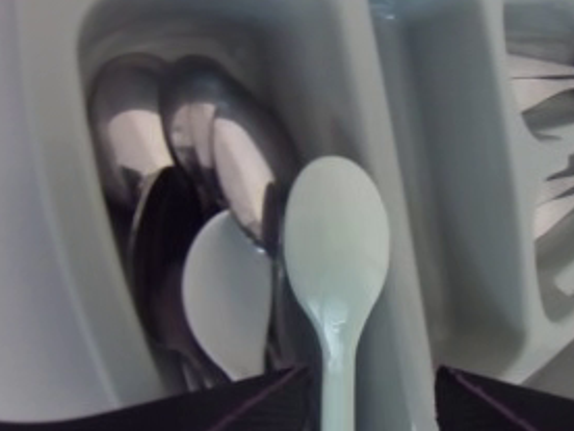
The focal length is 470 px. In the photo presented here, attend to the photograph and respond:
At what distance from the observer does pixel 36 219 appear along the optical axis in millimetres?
105

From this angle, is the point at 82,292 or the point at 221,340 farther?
the point at 221,340

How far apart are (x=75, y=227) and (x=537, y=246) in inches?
8.04

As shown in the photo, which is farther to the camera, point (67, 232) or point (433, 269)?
point (433, 269)

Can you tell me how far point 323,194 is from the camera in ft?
0.392

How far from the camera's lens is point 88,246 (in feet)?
0.272

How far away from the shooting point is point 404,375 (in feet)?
0.368

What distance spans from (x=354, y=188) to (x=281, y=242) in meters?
0.023

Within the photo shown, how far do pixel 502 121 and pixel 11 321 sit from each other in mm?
141

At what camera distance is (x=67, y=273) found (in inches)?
3.20

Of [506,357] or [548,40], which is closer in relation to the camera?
[506,357]

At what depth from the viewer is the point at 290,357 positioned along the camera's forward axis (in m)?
0.131

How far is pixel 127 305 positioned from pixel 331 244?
0.057 meters

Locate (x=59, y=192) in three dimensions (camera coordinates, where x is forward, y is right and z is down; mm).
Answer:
(80, -42, -5)

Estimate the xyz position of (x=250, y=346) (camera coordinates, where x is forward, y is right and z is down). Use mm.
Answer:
(114, -10, 32)

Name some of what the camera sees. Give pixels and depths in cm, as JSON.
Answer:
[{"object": "spoon", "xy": [335, 319], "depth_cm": 12.6}, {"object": "tray", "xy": [450, 132], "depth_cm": 13.4}]

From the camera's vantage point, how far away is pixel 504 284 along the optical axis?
0.134 meters

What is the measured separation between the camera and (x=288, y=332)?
128 mm
